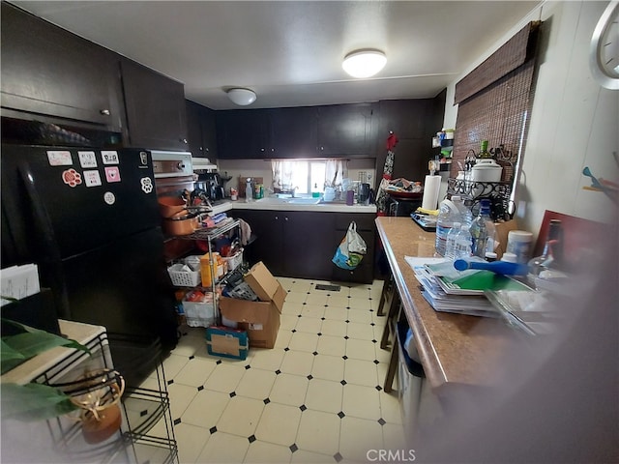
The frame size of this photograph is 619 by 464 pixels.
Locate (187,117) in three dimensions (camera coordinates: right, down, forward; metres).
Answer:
(-1.25, -1.17, 2.47)

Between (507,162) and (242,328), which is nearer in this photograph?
(507,162)

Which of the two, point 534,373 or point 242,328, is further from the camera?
point 242,328

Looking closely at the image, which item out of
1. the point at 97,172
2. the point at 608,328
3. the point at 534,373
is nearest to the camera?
the point at 608,328

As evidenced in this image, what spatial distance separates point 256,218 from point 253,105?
1.32m

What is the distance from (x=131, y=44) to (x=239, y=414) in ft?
7.34

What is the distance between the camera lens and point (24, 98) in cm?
112

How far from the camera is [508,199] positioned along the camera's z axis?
1215 millimetres

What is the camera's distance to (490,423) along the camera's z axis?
335 mm

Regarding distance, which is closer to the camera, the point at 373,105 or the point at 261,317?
the point at 261,317

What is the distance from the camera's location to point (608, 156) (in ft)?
2.26

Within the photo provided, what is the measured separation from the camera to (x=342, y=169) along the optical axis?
3.13m

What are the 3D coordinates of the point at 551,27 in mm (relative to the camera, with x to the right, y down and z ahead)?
(1021, -862, 1019)

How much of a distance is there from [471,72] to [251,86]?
1.73 m

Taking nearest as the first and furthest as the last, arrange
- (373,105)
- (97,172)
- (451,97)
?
1. (97,172)
2. (451,97)
3. (373,105)

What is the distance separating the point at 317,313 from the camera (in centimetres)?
229

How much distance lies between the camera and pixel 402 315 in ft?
4.74

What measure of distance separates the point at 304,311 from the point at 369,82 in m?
2.15

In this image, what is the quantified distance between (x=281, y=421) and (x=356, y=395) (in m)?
0.46

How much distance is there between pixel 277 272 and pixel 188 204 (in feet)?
4.47

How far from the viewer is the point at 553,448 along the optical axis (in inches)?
11.0

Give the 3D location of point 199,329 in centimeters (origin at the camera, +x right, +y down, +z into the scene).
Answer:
(-94, 84, 208)

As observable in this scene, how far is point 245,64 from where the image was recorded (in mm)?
1696
